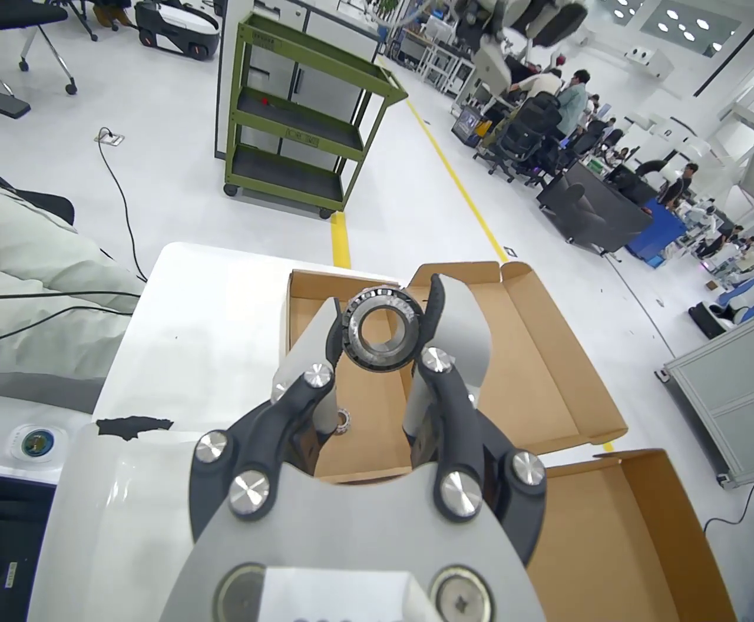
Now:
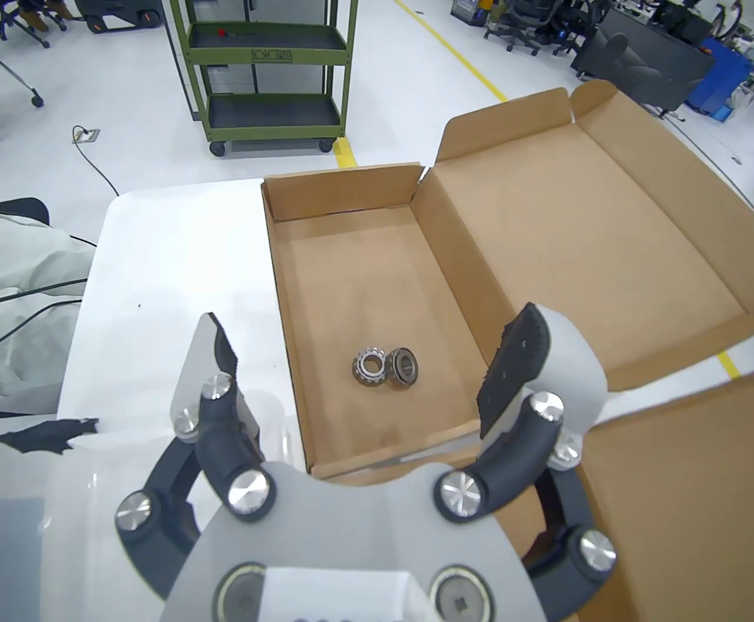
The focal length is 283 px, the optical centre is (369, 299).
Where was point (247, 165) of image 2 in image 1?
[253, 211]
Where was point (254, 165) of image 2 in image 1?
[259, 213]
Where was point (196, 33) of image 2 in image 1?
[243, 95]
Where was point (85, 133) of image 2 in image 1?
[109, 135]
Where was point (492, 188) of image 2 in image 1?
hidden
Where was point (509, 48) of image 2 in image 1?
[490, 172]
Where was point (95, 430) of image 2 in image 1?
[168, 428]
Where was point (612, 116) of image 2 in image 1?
[524, 284]
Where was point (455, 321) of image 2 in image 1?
[399, 398]
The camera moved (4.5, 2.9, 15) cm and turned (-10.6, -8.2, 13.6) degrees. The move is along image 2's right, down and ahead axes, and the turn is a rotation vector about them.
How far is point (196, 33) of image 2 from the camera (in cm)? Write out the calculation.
Same point in image 1: (243, 95)
Lens distortion: too large to triangulate
Depth by eye ≈ 105.0 cm
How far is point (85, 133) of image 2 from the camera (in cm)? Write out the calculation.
Same point in image 1: (109, 135)
Lens distortion: too large to triangulate
Depth by eye ≈ 130.1 cm
